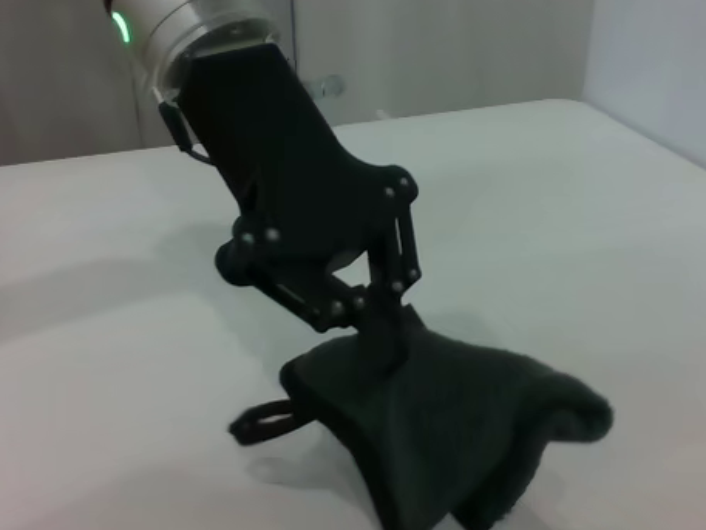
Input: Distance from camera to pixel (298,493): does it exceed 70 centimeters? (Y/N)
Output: N
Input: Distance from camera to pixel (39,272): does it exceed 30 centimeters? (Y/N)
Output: Y
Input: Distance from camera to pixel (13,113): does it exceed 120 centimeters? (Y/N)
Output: Y
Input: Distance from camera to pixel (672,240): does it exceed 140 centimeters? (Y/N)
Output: N
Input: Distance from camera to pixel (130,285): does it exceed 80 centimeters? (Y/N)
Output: N
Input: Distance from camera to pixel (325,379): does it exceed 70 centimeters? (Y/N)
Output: N
